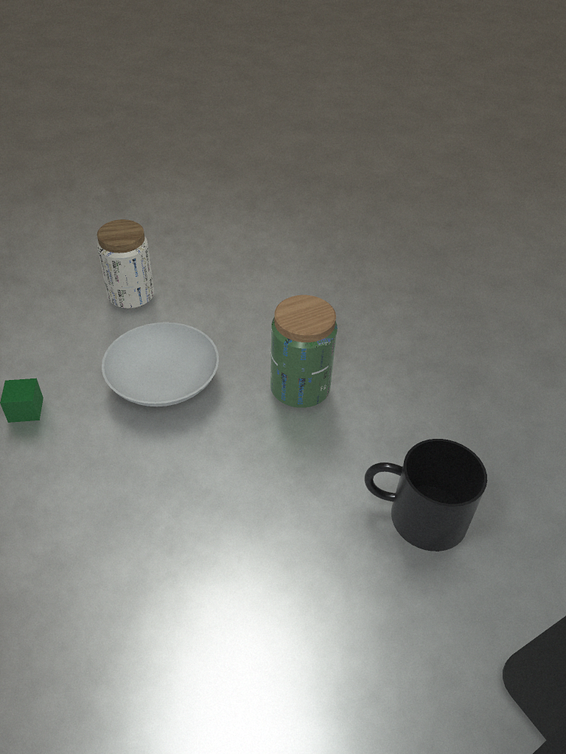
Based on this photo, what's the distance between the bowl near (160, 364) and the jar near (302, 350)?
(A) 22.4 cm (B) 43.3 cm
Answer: (A) 22.4 cm
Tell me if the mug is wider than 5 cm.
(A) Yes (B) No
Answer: (A) Yes
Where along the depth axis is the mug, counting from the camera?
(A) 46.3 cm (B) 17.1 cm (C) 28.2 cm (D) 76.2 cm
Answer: (D) 76.2 cm
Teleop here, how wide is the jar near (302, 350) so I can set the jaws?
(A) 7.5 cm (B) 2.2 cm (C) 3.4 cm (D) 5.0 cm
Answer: (A) 7.5 cm
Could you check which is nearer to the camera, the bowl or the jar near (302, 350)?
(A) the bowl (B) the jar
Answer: (B) the jar
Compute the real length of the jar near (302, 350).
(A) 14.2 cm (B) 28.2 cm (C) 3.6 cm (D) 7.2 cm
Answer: (A) 14.2 cm
